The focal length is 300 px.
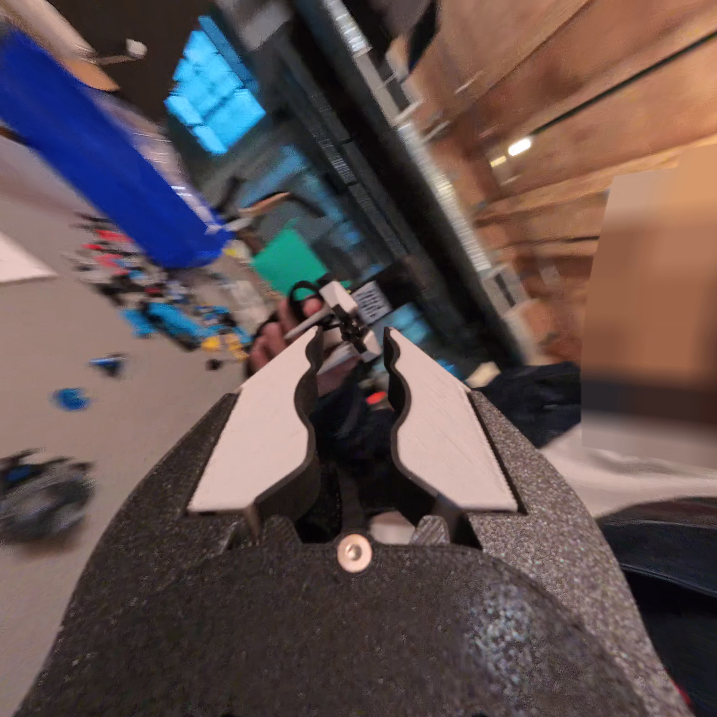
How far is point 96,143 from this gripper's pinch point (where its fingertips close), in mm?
492

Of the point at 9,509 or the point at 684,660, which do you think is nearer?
the point at 9,509

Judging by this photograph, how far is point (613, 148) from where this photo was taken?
247.6cm

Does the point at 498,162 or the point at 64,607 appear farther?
the point at 498,162

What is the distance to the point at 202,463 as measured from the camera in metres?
0.07

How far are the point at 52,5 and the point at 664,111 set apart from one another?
330.1 centimetres

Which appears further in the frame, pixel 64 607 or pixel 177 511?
pixel 64 607

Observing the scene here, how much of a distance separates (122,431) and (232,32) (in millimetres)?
6537

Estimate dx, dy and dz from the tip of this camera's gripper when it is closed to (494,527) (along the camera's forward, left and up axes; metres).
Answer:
(-0.093, -0.027, -0.048)

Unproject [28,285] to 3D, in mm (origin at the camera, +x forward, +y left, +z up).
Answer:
(220, 241, 54)

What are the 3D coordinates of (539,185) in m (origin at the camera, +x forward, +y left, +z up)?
(3.310, -1.987, 1.901)

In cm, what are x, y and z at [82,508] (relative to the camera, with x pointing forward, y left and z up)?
(13.3, 12.2, -6.6)

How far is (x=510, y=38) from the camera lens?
2513 millimetres

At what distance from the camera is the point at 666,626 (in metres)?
0.20

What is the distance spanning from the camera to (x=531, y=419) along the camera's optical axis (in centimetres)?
39.8

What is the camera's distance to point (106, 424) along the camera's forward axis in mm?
190

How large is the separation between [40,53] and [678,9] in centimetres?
307.7

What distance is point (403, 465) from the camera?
0.234ft

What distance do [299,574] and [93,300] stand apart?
0.33 m

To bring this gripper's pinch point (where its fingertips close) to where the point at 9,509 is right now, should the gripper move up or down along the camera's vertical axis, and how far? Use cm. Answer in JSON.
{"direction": "down", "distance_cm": 7.0}

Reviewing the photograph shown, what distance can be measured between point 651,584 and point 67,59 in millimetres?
661

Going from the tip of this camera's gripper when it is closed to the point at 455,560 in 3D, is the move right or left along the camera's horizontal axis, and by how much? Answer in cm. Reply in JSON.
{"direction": "right", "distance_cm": 1.6}

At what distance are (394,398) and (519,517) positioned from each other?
0.170ft

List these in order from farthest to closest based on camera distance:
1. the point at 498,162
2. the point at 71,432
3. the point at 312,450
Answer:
the point at 498,162
the point at 71,432
the point at 312,450

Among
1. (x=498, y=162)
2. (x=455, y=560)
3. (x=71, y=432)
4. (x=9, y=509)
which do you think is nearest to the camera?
(x=455, y=560)

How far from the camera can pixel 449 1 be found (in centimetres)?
269.4

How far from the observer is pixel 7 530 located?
0.380 feet
